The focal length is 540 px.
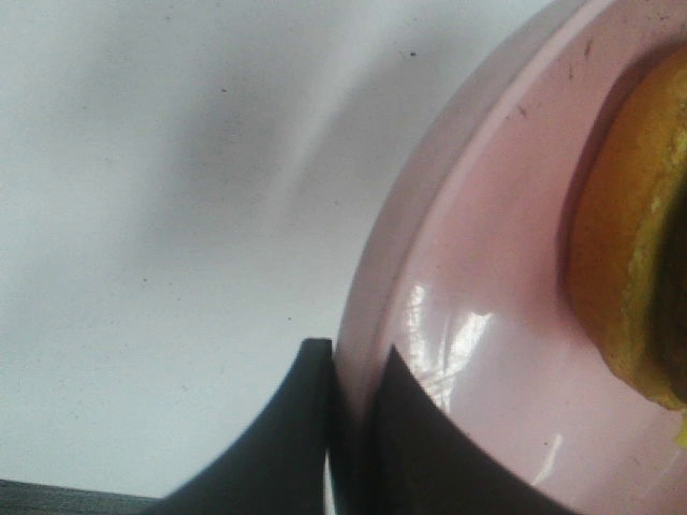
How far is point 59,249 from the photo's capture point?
0.17 meters

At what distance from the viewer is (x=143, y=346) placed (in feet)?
0.64

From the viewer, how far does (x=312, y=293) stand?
22.3cm

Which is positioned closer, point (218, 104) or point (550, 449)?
point (550, 449)

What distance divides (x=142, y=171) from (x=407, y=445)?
13.7cm

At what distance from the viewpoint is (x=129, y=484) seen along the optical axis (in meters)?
0.21

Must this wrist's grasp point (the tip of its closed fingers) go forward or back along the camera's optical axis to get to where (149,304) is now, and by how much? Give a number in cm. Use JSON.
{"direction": "forward", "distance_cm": 7.0}

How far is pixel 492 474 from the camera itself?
6.8cm

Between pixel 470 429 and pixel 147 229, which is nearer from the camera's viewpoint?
pixel 470 429

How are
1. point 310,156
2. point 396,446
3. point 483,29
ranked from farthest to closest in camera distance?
point 483,29
point 310,156
point 396,446

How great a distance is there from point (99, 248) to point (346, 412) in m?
0.12

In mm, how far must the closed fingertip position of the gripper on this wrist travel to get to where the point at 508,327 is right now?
40

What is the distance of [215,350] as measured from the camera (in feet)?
0.68

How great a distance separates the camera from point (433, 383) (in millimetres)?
117

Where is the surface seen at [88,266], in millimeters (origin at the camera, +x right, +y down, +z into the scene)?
(-84, 10, 177)

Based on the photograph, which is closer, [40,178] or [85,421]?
[40,178]

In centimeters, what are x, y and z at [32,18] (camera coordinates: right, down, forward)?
(-8.7, -6.1, 15.2)

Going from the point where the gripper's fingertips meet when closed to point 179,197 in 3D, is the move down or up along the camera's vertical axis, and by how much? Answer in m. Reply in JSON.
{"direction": "up", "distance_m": 0.045}

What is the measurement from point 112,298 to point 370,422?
12.4 cm

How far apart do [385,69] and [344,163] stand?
0.133 feet

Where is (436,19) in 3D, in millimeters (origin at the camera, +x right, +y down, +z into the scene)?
(38, -88, 218)

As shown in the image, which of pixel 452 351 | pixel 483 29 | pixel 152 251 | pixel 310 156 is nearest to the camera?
pixel 452 351

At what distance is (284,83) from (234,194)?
0.145 ft

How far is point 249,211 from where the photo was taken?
200 millimetres

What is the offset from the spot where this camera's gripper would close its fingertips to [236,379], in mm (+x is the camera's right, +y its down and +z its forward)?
(-43, 26, 96)

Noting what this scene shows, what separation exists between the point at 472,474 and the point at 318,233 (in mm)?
155

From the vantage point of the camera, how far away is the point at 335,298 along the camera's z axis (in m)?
0.23
